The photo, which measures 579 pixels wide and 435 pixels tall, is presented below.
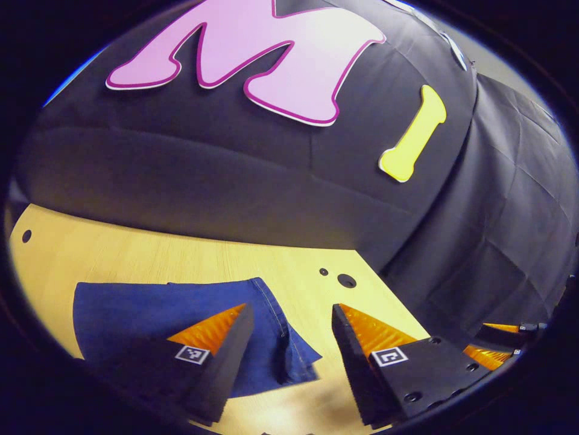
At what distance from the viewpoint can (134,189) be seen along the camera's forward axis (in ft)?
0.767

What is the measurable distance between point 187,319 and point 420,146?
0.532 m

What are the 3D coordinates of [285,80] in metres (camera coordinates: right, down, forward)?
(-0.007, -0.197, 0.186)

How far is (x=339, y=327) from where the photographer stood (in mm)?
114

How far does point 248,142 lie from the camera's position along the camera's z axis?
0.797 ft

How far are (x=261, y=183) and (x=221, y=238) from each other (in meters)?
0.158

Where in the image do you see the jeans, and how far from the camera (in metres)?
(152, 309), 0.177 metres

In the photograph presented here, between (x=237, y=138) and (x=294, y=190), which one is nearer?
(x=237, y=138)

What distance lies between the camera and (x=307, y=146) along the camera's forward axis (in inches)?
10.62

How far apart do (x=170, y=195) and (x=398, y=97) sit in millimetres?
427

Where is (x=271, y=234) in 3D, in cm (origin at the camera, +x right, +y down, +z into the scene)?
(-3.7, 3.8, 38.8)

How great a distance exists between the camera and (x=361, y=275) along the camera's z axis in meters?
0.449

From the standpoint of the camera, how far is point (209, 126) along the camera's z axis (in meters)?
0.209

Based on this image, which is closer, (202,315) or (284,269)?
(202,315)

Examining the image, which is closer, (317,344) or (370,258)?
(317,344)

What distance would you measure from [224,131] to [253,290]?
10.54 inches

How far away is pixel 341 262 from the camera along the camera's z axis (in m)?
0.465

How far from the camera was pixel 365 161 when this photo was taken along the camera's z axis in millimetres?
313
